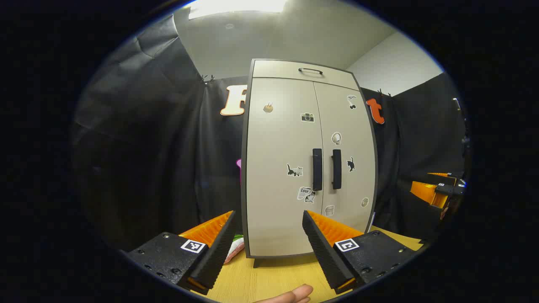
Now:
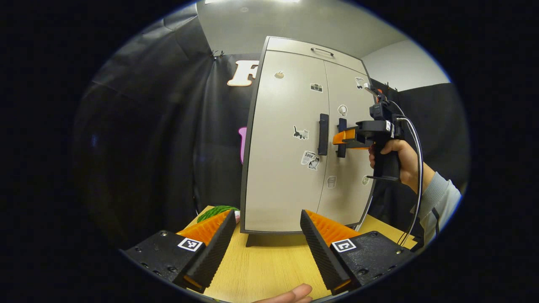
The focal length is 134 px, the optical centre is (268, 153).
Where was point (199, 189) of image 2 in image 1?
[204, 217]
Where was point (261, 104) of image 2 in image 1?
[253, 143]
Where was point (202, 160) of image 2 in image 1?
[204, 191]
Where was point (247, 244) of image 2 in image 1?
[254, 266]
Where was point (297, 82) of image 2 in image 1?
[287, 114]
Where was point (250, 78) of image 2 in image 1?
[242, 106]
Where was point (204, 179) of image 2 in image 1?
[208, 208]
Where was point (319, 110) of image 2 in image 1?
[312, 144]
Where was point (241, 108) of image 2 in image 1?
[236, 139]
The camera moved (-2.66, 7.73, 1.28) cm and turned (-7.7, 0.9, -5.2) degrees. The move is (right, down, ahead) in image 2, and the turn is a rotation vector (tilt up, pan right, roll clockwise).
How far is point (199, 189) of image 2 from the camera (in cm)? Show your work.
Same point in image 1: (204, 217)
Lens distortion: too large to triangulate
Depth by eye ≈ 77.4 cm
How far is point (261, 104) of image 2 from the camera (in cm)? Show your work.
Same point in image 1: (253, 143)
Lens distortion: too large to triangulate
Depth by eye ≈ 38.0 cm
